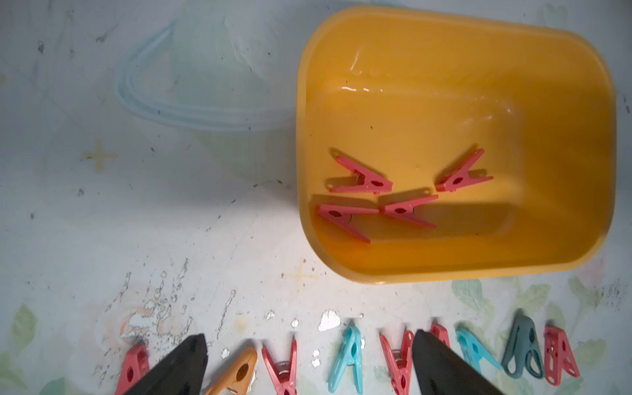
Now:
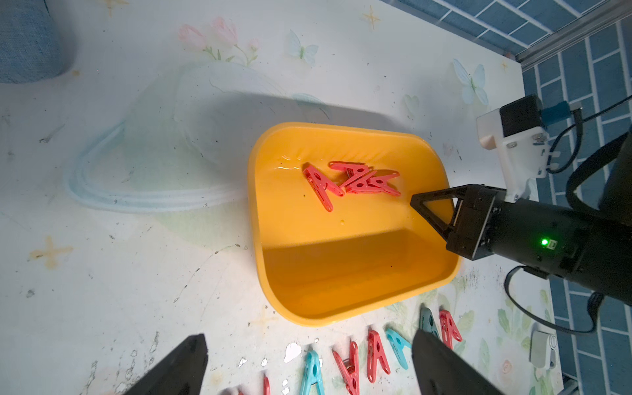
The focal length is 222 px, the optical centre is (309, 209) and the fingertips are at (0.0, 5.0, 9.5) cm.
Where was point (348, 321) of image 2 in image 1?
[406, 304]
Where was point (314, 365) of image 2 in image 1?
[354, 344]
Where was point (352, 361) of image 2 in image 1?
[404, 355]
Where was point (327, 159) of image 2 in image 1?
[412, 78]
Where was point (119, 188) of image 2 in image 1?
[163, 98]
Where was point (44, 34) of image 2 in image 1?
out of view
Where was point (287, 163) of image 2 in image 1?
[355, 81]
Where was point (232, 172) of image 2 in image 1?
[284, 94]
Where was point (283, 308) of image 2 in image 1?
[327, 257]
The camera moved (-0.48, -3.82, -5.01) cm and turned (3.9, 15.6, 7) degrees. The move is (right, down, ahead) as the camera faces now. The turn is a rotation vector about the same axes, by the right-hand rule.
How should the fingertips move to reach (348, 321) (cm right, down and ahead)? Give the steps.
Same point in image 1: (406, 304)
Lens distortion: small, but non-square pixels can throw off triangulation
Depth by eye ≈ 28.0 cm
Right of the camera ≈ 5.0 cm
Down from the camera ≈ 13.1 cm
Offset = (right, down, depth) - fingertips = (5.0, 13.1, 28.0) - (0.0, 5.0, 9.5) = (5.0, 8.1, 18.5) cm
Between the fingers? no
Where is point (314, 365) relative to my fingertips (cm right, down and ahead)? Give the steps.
Same point in image 1: (354, 344)
Lens distortion: small
Corrected for the turn = (354, 344) rotated by (-3.9, -15.6, -7) degrees = (311, 358)
Parallax in y = 358 - 365 = -7 px, too small to triangulate
Depth by eye ≈ 24.7 cm
Right of the camera ≈ 0.7 cm
Down from the camera ≈ 16.2 cm
Offset = (right, down, depth) - fingertips = (0.7, 16.2, 24.7) - (0.0, 5.0, 9.5) = (0.7, 11.2, 15.2) cm
Between the fingers? no
